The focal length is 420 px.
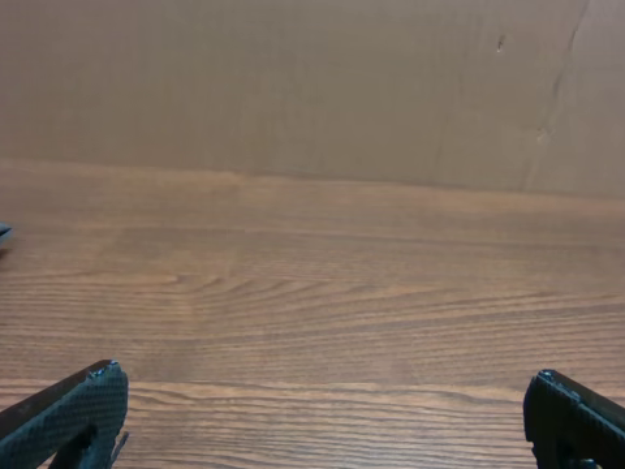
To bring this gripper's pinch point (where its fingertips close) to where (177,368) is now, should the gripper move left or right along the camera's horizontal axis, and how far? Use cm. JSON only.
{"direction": "left", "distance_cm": 9.9}

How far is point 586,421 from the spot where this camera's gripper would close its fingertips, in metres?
0.051

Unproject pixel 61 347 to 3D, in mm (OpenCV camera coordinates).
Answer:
(-183, 82, 314)

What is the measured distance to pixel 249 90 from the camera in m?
0.562

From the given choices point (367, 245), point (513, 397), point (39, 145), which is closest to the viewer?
point (513, 397)

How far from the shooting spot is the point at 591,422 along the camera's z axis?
0.071 m

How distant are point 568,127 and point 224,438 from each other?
0.620 m

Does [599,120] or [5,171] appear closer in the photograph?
[5,171]

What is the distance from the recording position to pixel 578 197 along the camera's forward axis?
0.648 metres

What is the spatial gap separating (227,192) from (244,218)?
73 millimetres

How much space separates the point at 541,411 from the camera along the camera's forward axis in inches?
3.45

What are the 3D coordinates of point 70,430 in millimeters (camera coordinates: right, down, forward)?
(-44, 36, 78)

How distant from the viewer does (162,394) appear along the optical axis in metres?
0.286

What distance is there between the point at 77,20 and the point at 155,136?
0.156m

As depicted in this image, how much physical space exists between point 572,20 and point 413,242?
0.369 m

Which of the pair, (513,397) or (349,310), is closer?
(513,397)

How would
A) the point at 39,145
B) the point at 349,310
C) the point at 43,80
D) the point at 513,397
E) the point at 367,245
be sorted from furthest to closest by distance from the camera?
the point at 39,145 > the point at 43,80 > the point at 367,245 > the point at 349,310 > the point at 513,397

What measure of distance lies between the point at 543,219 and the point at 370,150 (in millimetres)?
258

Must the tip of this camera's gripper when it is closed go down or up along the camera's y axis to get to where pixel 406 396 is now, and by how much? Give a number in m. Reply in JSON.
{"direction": "down", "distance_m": 0.082}

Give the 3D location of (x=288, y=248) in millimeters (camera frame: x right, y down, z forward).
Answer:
(-25, 15, 454)

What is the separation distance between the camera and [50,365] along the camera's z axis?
0.982ft

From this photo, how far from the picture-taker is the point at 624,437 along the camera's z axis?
64 millimetres

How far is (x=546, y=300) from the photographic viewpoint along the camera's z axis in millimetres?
410

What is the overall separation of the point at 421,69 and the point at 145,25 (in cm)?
35.1

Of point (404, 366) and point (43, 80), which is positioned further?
point (43, 80)

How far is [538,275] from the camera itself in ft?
1.466

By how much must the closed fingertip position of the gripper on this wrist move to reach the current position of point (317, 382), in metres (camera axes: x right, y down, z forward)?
(0.001, 0.072, 0.208)
